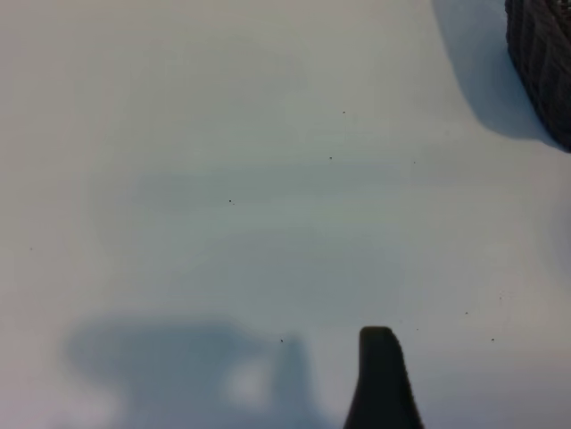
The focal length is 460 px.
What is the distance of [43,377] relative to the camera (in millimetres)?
266

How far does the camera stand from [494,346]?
26.9cm

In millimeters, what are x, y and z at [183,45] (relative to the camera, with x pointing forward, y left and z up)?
(396, 92, 135)

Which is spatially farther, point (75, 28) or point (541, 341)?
point (75, 28)

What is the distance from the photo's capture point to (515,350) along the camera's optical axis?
0.880 feet

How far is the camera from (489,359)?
10.47 inches

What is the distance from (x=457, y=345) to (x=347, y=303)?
67 mm

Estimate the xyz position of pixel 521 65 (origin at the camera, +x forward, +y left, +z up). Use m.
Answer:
(0.362, -0.180, 0.107)

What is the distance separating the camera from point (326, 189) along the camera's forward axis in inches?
12.71

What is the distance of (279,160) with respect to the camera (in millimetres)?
335

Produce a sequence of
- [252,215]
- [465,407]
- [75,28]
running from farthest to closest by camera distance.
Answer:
1. [75,28]
2. [252,215]
3. [465,407]

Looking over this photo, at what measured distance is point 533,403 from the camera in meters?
0.254

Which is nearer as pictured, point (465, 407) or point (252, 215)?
point (465, 407)

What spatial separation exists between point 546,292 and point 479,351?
0.194ft

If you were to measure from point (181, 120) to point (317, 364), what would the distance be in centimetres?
20.6

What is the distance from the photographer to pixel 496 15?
40.7 centimetres

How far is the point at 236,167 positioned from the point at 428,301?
0.158m

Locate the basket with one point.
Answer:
[542,53]
